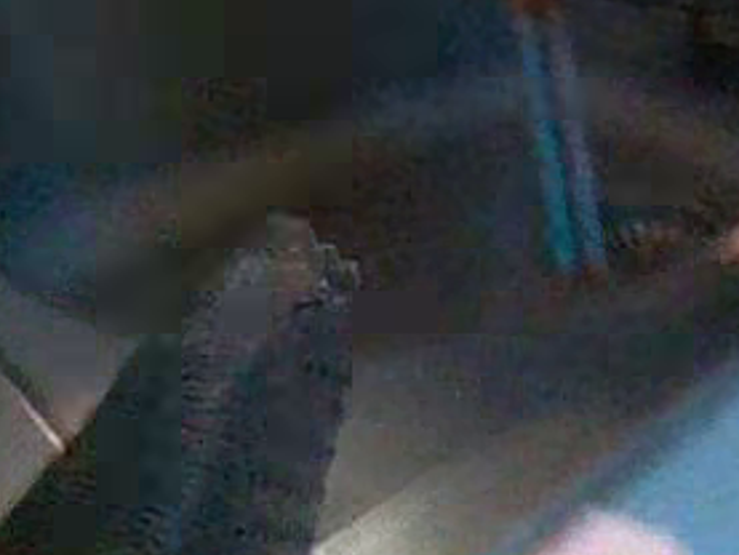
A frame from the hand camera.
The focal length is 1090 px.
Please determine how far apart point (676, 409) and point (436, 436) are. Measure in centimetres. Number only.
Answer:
4.3
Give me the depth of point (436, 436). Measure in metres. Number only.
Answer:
0.190
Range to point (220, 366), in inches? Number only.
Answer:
3.1
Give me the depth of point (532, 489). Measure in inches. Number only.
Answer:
7.0
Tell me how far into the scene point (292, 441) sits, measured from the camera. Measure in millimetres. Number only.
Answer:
83
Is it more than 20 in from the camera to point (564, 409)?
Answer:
No.
